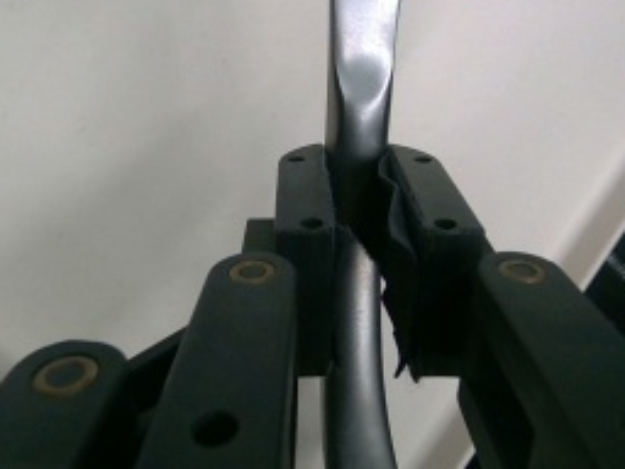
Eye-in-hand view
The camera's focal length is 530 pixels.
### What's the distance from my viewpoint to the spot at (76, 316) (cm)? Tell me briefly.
The depth of the spot at (76, 316) is 12.9 centimetres.

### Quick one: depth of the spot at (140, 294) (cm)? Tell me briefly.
The spot at (140, 294) has a depth from the camera of 13.4 centimetres.

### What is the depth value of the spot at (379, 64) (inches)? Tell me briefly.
The camera is separated from the spot at (379, 64) by 3.8 inches.

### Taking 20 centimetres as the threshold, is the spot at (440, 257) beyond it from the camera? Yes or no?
No

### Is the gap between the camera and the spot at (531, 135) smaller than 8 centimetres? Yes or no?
No

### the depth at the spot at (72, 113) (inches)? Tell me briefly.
The spot at (72, 113) has a depth from the camera of 4.8 inches.

